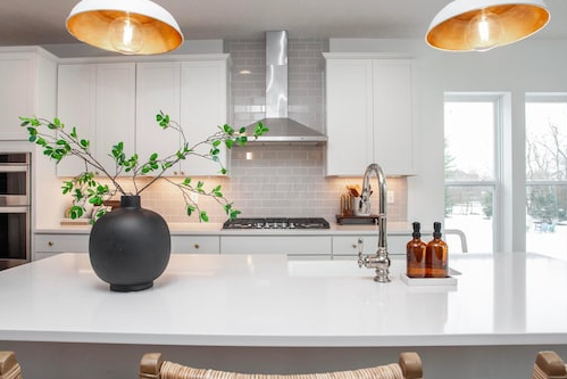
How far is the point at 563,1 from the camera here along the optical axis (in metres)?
2.88

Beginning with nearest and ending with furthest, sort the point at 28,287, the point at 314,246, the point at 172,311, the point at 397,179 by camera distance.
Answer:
the point at 172,311 → the point at 28,287 → the point at 314,246 → the point at 397,179

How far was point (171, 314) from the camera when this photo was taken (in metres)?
1.02

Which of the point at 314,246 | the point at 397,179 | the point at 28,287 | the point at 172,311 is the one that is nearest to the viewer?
the point at 172,311

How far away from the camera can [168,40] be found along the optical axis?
1.41m

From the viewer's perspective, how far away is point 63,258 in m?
1.77

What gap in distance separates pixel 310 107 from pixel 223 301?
2.73 metres

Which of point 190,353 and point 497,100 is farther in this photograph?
point 497,100

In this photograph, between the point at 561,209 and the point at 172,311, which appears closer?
the point at 172,311

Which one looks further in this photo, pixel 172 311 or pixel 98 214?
pixel 98 214

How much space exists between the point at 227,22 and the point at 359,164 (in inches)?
68.1

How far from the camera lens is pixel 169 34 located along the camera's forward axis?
4.55ft

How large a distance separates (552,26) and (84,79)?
4.30 m

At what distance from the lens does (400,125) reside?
3275mm

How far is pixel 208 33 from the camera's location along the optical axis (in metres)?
3.35

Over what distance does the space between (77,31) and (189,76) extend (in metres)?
2.00

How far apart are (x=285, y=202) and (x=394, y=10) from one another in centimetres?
194

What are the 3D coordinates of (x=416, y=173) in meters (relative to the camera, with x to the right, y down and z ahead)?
(1.19, -0.15, 3.27)

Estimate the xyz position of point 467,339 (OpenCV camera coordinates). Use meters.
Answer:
(0.46, 0.37, 0.92)

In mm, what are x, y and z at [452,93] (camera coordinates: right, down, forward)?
(1677, -951, 3611)

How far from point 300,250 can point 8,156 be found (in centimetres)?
258

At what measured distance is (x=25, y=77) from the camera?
2974 millimetres

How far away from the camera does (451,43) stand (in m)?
1.45
